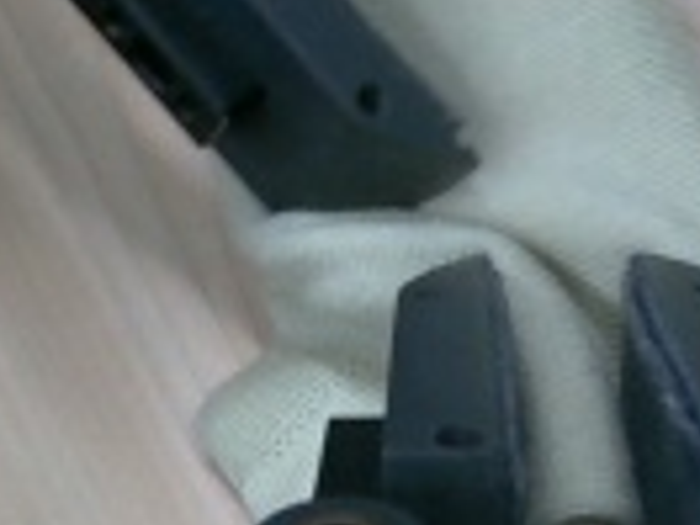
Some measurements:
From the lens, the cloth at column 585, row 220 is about 0.09 m away.
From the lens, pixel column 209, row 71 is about 0.10 m away.
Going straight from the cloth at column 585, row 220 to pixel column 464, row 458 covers 0.03 m.
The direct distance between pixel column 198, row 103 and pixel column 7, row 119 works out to 0.08 m.
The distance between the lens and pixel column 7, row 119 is 0.17 m.
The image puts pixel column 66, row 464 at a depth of 0.14 m.
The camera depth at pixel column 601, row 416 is 0.09 m.
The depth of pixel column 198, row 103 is 0.10 m.
